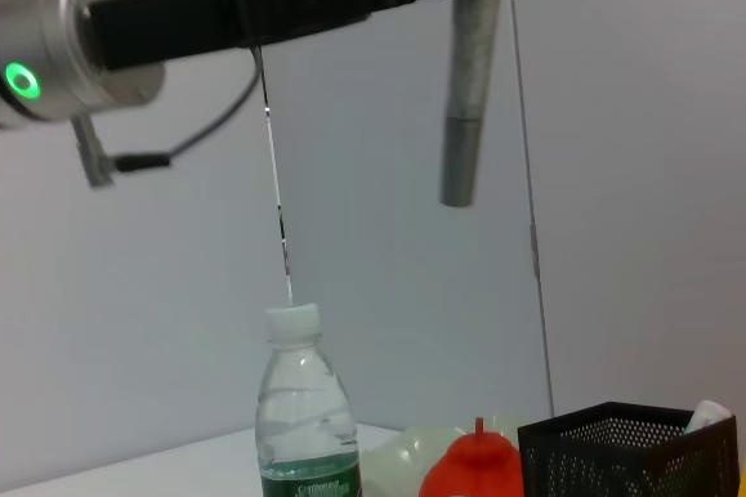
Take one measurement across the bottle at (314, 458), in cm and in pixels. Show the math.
Physical span ≈ 5.8 cm
Endpoints: (259, 465), (359, 454)
Apparent span = sqrt((359 - 259)^2 + (465 - 454)^2) = 101 px
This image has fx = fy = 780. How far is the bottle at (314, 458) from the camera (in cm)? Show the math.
Distance from the camera = focal length * physical span / apparent span = 780 * 5.8 / 101 = 44.8 cm
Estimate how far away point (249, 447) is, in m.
0.874
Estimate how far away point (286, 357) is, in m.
0.446
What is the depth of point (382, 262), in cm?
83.7
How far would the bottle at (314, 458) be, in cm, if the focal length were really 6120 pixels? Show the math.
Distance from the camera = focal length * physical span / apparent span = 6120 * 5.8 / 101 = 351.4 cm
